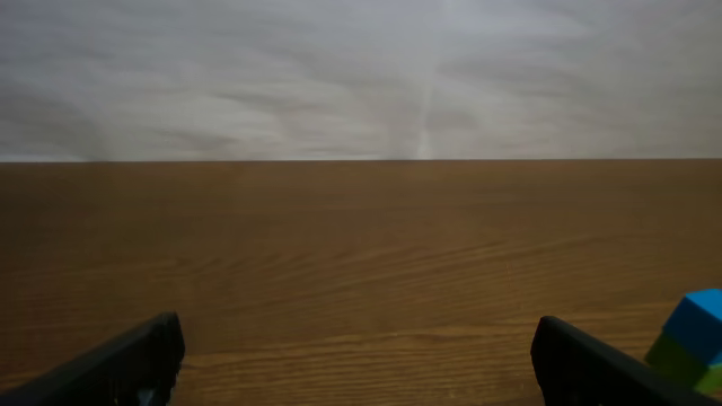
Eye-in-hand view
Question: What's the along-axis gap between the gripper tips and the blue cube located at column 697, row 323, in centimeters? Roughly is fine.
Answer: ~10 cm.

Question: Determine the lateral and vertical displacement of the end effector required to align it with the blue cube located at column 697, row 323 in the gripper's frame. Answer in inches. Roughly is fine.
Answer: 8 in right; 3 in down.

